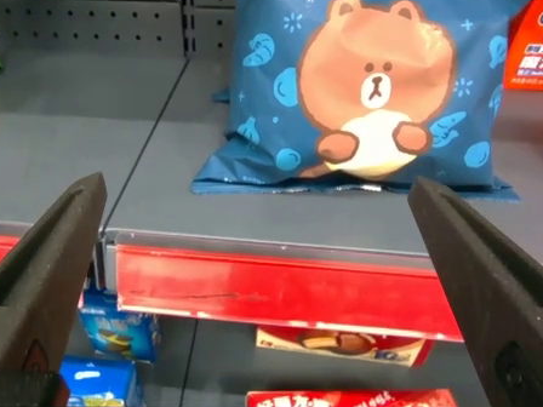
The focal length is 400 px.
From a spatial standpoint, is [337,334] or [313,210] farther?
[337,334]

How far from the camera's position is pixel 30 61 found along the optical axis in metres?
0.428

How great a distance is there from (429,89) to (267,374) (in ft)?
1.712

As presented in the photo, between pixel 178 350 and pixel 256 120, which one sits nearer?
pixel 256 120

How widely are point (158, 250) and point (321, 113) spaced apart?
0.405ft

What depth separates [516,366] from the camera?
0.082 metres

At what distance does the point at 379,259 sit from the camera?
0.230m

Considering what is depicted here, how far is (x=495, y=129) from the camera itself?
0.359m

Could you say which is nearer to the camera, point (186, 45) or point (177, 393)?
point (186, 45)

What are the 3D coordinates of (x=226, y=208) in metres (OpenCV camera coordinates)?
(-0.030, 0.003, 0.253)

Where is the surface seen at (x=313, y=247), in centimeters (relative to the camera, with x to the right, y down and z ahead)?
(2.4, 2.5, 23.3)

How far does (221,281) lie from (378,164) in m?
0.118

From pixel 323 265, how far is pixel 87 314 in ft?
1.468

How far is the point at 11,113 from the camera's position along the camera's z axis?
0.332 metres

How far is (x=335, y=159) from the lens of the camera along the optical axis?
23.9cm

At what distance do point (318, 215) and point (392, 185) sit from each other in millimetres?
60

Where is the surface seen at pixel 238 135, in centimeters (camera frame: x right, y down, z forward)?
(-2.3, -4.6, 26.7)

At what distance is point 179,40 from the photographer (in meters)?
0.456

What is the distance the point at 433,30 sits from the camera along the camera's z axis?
224mm

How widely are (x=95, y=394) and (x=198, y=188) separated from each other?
0.336 m

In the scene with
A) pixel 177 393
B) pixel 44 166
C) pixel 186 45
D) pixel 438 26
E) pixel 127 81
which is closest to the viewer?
pixel 438 26

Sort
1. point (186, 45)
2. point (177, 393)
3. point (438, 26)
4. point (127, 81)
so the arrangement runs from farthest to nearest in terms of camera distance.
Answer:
point (177, 393), point (186, 45), point (127, 81), point (438, 26)

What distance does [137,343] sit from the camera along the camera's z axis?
58.2 centimetres
